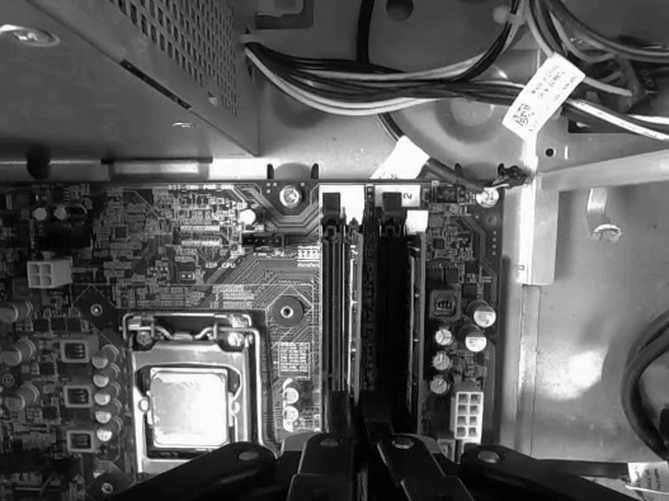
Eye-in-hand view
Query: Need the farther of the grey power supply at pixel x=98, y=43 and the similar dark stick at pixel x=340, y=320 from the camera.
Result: The similar dark stick
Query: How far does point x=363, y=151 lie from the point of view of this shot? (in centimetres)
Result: 19.5 cm
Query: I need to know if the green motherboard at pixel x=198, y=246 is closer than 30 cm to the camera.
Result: Yep
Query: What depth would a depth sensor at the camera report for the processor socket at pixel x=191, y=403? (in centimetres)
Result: 18.9 cm
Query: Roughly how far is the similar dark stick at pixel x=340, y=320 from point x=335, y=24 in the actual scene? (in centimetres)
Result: 11.1 cm
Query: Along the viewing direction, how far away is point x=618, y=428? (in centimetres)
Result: 21.1 cm
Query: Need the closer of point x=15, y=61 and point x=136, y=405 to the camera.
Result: Point x=15, y=61
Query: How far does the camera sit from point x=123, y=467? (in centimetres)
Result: 19.5 cm
